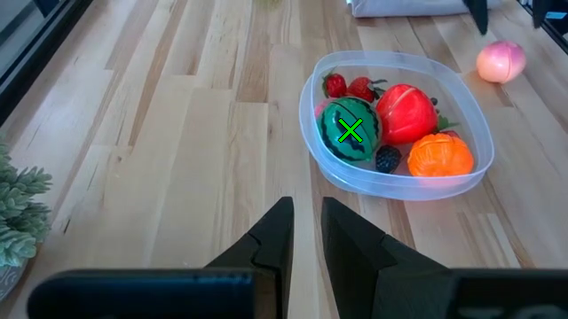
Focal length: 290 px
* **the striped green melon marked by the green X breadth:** 4.8 cm.
